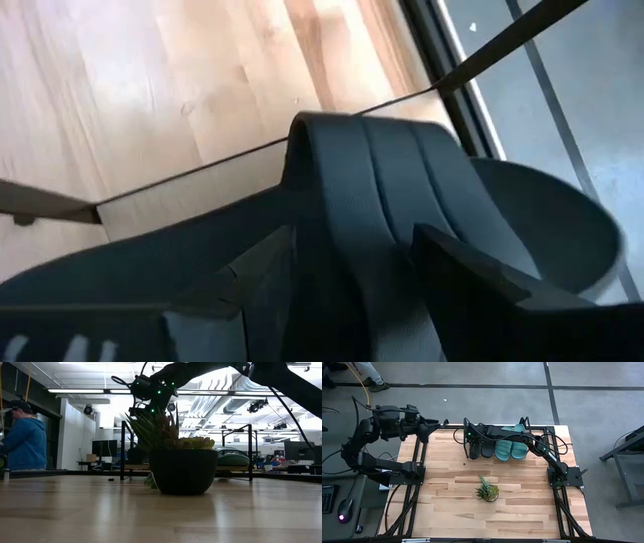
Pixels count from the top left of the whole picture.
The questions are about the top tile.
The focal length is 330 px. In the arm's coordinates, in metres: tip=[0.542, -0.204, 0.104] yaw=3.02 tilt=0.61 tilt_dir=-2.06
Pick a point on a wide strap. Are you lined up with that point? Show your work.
Wide strap: pixel (377, 201)
Spot straight below the gripper: (357, 236)
Offset right in the picture ~ 0.008 m
Offset up in the picture ~ 0.013 m
Picture right, in the arm's axes = (cos(yaw), sin(yaw)) = (cos(3.02), sin(3.02)) = (-0.993, 0.121)
Picture up, in the arm's axes = (-sin(yaw), cos(yaw)) = (-0.121, -0.993)
Move = offset right * picture right + offset up * picture up = 0.008 * (-0.993, 0.121) + 0.013 * (-0.121, -0.993) = (-0.010, -0.012) m
Goal = tip + move = (0.542, -0.204) + (-0.010, -0.012) = (0.532, -0.216) m
Distance to move = sqrt((-0.010)**2 + (-0.012)**2) = 0.016 m
Lined up (within 0.02 m)? 0.016 < 0.02, so yes
